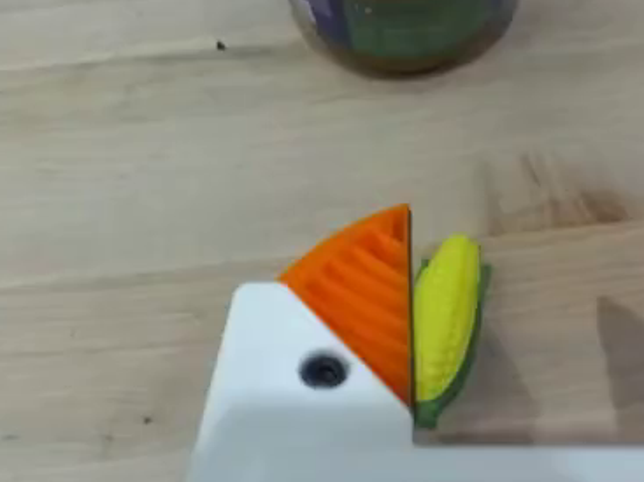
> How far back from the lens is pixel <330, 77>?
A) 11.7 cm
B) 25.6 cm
B
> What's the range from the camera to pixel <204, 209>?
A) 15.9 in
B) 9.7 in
B
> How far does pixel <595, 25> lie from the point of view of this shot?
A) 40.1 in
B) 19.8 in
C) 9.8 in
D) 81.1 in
C
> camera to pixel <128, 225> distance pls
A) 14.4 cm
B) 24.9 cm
B
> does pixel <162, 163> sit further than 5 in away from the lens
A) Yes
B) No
A
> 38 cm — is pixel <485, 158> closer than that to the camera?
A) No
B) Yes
B
